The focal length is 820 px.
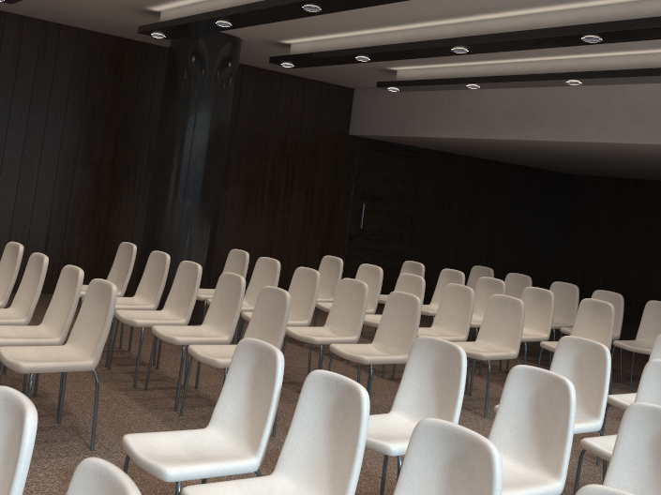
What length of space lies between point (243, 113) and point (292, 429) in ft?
26.5

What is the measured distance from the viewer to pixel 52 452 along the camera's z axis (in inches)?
183

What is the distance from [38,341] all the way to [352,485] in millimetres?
2767

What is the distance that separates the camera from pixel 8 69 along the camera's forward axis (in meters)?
9.02

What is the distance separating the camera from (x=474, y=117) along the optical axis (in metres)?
10.2

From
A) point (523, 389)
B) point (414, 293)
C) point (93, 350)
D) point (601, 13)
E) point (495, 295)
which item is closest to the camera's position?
point (523, 389)

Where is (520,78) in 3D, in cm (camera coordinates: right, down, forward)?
(192, -170, 821)

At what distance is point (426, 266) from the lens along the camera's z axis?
1345 centimetres

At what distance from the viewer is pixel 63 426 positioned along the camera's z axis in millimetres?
5104

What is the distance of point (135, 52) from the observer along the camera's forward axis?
9.91 m

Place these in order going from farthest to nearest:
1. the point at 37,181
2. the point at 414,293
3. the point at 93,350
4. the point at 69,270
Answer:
1. the point at 37,181
2. the point at 414,293
3. the point at 69,270
4. the point at 93,350

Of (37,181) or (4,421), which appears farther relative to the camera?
(37,181)

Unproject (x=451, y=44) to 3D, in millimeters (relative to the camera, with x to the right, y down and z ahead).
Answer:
(1022, -1697, 6775)

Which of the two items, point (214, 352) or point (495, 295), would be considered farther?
point (495, 295)

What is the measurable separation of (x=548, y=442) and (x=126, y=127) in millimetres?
7404

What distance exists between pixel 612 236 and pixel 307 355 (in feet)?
28.2

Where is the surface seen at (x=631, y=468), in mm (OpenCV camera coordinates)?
(1208, 871, 3546)

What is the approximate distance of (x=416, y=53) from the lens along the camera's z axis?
7331 mm

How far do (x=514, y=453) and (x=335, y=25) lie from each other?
15.6ft

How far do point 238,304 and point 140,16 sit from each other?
12.5 feet

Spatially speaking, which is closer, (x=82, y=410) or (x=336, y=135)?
(x=82, y=410)

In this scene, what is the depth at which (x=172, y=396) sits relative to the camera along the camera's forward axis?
6.09m

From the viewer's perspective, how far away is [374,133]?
11691mm
